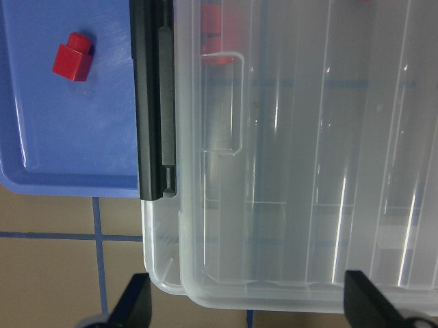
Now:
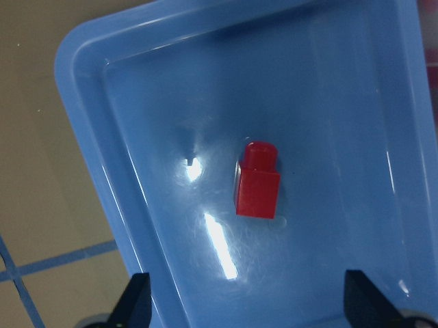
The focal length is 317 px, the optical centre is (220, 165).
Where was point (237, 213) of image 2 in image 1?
[53, 70]
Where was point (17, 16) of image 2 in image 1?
out of view
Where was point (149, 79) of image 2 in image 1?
out of view
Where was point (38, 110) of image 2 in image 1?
out of view
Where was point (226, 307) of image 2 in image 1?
[48, 145]
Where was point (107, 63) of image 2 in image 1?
out of view
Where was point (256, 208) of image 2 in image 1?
[65, 72]
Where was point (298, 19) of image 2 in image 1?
out of view
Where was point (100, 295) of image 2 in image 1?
out of view
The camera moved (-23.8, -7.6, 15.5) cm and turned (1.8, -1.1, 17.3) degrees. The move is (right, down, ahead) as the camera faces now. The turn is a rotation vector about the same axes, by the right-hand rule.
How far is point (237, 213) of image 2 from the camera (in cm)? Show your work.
In image 1: (53, 70)
Lens distortion: small
With the camera's turn undone = (53, 70) rotated by (-1.8, 1.1, -17.3) degrees = (43, 133)
Disparity in x = 43 - 237 = -194 px
Pixels from centre = 43 - 220 = -177 px
Depth = (focal length · move right - pixels from centre · move ahead) / disparity = (317 · (-23.8) - (-177) · 15.5) / (-194) = (-7544.6 - (-2743.5)) / (-194) = -4801.1 / (-194) = 24.7 cm
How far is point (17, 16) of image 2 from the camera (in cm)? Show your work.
In image 1: out of view, so can't triangulate
Depth ≈ 24.4 cm
